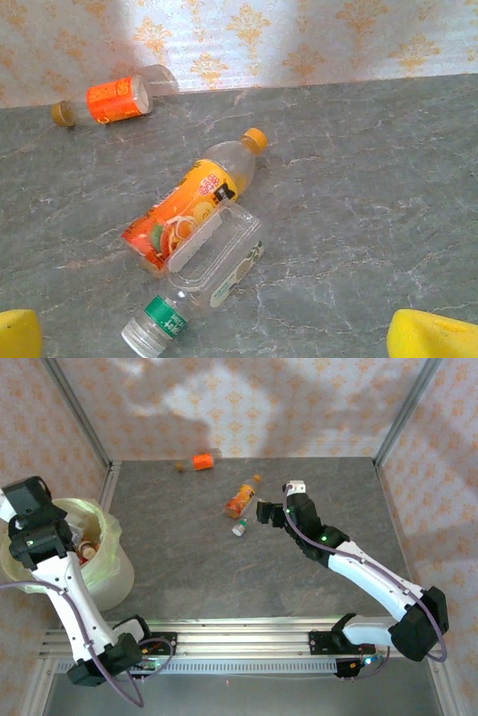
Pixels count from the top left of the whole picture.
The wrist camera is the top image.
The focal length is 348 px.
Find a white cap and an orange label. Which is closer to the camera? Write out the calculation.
White cap: at (144, 339), depth ≈ 30.0 cm
Orange label: at (116, 98), depth ≈ 51.1 cm
Depths: 30.0 < 51.1
Closer to the camera: white cap
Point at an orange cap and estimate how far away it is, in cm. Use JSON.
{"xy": [255, 141], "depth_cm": 41.4}
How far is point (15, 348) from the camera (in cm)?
8.1
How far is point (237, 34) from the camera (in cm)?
48.4
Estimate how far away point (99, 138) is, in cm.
54.7
